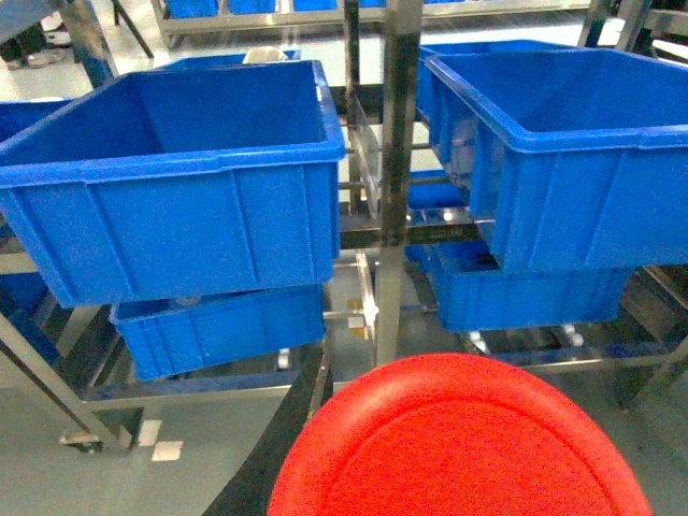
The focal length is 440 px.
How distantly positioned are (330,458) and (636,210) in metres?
0.509

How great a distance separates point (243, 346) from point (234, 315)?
0.292ft

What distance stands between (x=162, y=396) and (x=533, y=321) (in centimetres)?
83.4

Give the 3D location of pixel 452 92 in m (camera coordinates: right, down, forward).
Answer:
(0.152, -0.267, 0.660)

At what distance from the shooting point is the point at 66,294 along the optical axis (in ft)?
1.525

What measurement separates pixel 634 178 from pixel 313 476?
1.605 feet

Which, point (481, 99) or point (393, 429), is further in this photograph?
point (481, 99)

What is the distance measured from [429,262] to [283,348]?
41.5 cm

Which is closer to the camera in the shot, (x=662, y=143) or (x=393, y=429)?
(x=393, y=429)

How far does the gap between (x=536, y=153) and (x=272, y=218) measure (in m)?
0.270

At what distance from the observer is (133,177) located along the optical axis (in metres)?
0.382

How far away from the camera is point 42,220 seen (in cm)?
41.9

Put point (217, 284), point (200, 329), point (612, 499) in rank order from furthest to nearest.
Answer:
point (200, 329)
point (217, 284)
point (612, 499)

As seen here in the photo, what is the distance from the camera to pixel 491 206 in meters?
0.528

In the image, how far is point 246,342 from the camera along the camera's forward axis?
93.7 centimetres

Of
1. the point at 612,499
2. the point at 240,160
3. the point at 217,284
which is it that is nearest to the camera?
the point at 612,499

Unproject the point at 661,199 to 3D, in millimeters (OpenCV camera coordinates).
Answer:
(331, -73, 460)

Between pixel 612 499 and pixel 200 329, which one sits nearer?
pixel 612 499

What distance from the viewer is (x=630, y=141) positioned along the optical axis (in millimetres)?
407

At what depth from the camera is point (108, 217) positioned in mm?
422

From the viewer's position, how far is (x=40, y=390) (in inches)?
33.82

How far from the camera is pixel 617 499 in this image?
71 millimetres

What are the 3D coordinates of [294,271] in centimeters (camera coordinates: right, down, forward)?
(-6.5, 0.5, 48.9)
